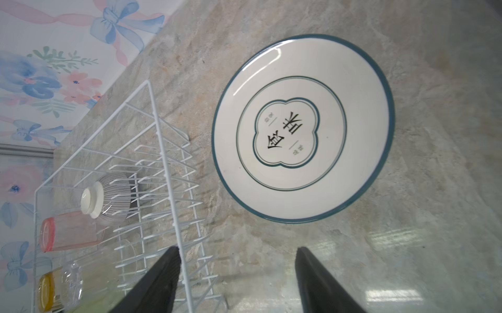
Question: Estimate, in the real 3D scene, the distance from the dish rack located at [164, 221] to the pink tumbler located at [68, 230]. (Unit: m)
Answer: 0.208 m

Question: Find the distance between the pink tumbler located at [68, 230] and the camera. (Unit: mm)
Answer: 367 mm

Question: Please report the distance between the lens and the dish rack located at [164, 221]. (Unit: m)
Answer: 0.353 m

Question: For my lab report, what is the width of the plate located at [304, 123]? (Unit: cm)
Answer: 20.5 cm

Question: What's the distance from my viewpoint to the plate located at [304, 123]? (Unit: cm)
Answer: 21.7 cm

